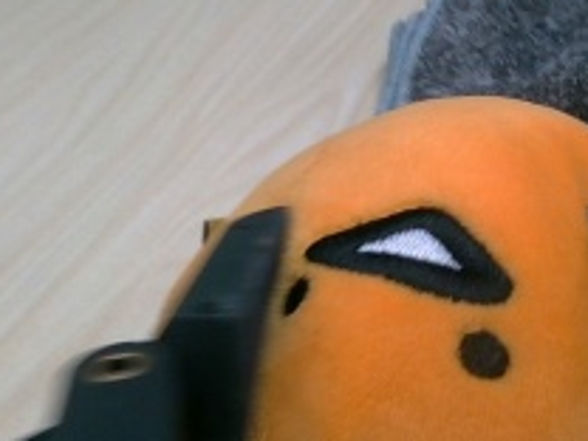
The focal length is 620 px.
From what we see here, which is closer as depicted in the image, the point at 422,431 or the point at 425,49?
the point at 422,431

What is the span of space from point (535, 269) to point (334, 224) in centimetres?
3.1

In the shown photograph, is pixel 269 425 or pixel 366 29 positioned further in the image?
pixel 366 29

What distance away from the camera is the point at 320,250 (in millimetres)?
93

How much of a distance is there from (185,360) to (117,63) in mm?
310

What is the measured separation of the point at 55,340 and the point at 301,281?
0.161 meters

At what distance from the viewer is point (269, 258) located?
87mm

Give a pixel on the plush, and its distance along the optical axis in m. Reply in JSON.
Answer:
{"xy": [419, 394], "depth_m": 0.076}

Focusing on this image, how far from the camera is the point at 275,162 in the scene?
269 millimetres

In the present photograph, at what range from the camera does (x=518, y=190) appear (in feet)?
0.305

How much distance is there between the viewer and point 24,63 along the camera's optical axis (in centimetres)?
37.2

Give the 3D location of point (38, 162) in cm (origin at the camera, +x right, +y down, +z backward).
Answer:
(-11.6, -2.7, -30.1)

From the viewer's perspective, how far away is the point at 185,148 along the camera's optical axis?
28.7cm

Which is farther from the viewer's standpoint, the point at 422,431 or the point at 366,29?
the point at 366,29

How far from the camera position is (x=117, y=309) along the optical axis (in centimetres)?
22.8

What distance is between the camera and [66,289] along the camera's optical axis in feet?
0.788

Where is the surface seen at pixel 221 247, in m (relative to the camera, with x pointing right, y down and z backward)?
(-0.010, 0.004, -0.090)

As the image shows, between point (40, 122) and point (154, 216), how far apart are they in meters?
0.105
